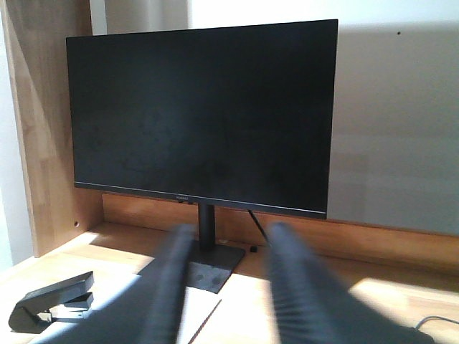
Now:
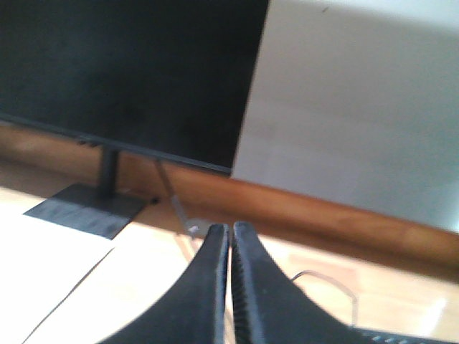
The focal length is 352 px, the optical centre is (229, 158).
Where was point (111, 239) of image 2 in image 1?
[216, 292]
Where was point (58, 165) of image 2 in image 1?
[162, 224]
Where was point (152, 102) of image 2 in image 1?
[238, 156]
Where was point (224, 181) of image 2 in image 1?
[321, 224]
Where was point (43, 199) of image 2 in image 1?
[152, 258]
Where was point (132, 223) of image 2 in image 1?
[234, 274]
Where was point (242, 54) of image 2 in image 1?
[318, 95]
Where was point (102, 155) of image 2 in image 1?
[199, 210]
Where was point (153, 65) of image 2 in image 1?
[234, 122]
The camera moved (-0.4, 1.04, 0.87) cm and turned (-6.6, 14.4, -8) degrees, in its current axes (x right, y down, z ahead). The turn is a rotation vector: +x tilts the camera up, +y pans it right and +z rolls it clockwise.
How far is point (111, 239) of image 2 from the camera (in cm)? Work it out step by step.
In image 1: (216, 292)
Lens distortion: small
Corrected for the turn = (216, 292) rotated by (6.6, -14.4, 8) degrees = (111, 243)
Disparity in y = 243 - 239 = 4 px, too small to triangulate
Estimated depth ≈ 62.4 cm
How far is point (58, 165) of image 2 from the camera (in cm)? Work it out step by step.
In image 1: (162, 224)
Lens distortion: small
Corrected for the turn = (162, 224) rotated by (6.6, -14.4, 8) degrees = (59, 169)
Disparity in y = 169 - 165 = 4 px, too small to triangulate
Estimated depth ≈ 83.1 cm
